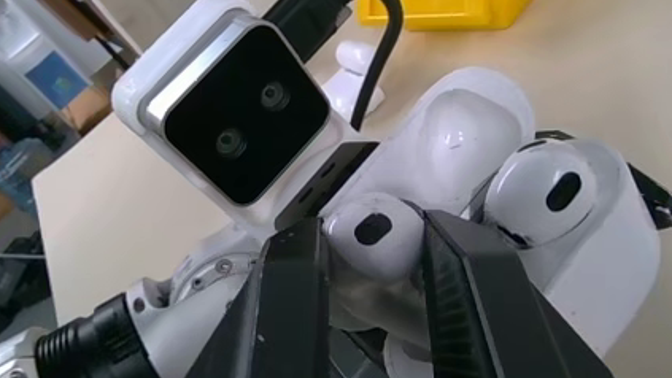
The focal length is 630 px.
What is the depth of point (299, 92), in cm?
17.3
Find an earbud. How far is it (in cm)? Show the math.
Pixel: (544, 191)
Edges: (503, 166), (583, 220)
Size in pixels = √((583 - 503)² + (220 - 166)²) = 97 px
True size ≈ 1.7 cm
Depth = focal length · true size / size in pixels = 630 · 1.7 / 97 = 11.0 cm
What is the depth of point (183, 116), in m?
0.16
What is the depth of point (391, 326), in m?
0.12
